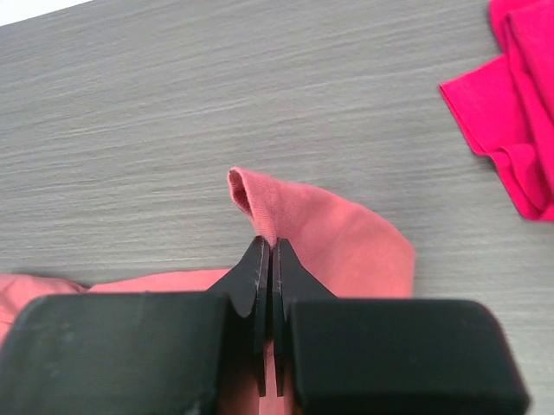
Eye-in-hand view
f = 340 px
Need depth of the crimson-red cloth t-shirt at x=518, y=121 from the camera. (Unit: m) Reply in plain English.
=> 0.263 m from the camera.
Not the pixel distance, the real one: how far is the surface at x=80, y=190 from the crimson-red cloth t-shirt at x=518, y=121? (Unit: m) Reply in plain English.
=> About 0.438 m, straight-line.
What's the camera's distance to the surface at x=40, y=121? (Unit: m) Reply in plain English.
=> 0.438 m, roughly.
